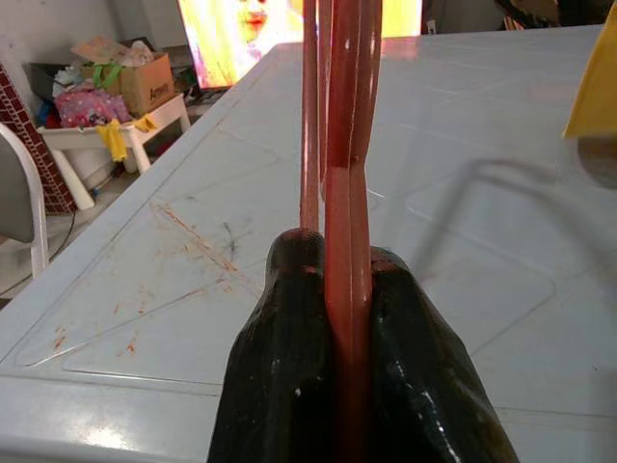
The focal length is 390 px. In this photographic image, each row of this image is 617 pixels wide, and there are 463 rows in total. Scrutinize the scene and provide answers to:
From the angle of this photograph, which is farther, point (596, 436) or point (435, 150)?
point (435, 150)

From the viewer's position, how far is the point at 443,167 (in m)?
0.320

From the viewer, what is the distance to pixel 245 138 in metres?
0.428

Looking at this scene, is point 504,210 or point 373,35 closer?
point 373,35

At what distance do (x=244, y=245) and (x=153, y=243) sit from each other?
7.0 centimetres

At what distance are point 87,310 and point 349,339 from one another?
0.220 meters

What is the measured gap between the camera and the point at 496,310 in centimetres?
19.5

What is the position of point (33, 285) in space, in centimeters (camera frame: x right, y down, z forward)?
(-18.4, 3.5, 25.5)

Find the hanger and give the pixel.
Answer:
(342,145)

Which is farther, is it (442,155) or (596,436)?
(442,155)

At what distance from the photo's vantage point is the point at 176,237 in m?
0.281

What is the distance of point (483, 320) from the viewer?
0.626 ft

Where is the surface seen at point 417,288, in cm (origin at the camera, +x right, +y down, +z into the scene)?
(1.8, 1.0, 6.7)

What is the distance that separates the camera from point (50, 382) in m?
0.191

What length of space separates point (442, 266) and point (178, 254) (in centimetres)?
17.1

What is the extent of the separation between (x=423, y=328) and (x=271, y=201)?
0.838 feet

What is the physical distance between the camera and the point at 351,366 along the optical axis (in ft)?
0.210

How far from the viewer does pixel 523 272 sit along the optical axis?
214 millimetres
